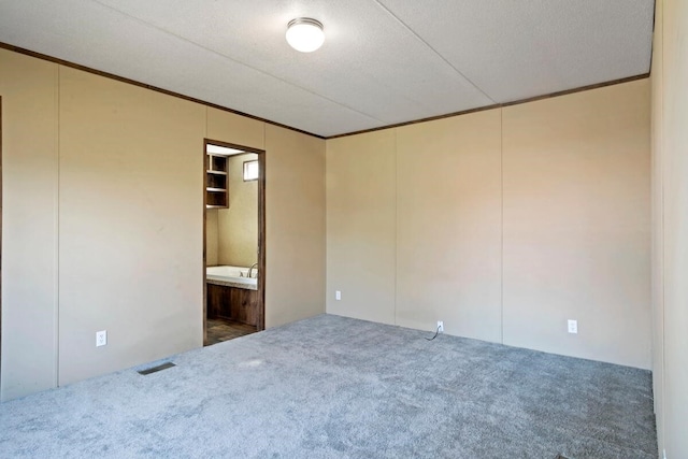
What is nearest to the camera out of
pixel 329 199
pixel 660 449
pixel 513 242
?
pixel 660 449

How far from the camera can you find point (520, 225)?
3.91 m

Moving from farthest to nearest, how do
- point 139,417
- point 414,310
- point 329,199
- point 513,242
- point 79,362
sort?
point 329,199, point 414,310, point 513,242, point 79,362, point 139,417

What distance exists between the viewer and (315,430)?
7.72ft

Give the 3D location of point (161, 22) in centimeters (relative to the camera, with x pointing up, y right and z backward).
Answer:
(130, -114, -243)

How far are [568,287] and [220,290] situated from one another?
4151 mm

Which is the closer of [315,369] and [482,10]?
[482,10]

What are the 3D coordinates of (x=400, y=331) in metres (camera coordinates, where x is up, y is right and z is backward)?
(-1.20, 0.66, -4.57)

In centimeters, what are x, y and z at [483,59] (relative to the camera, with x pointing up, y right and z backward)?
(131, 107, -299)

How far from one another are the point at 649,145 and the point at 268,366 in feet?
12.3

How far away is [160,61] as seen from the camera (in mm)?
3016

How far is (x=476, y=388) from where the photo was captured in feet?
9.70

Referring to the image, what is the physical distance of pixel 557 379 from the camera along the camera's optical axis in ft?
10.2

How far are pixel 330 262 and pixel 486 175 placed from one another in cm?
242

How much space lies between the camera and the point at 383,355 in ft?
12.3

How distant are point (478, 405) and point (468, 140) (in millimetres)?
2733

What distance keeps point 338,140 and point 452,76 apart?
7.65 feet

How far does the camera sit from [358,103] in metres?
4.06

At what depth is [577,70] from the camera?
318cm

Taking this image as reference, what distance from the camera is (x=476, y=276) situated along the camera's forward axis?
420 centimetres

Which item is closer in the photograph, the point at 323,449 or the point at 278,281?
the point at 323,449

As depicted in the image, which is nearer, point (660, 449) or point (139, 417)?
point (660, 449)

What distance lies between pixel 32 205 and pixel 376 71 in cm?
282
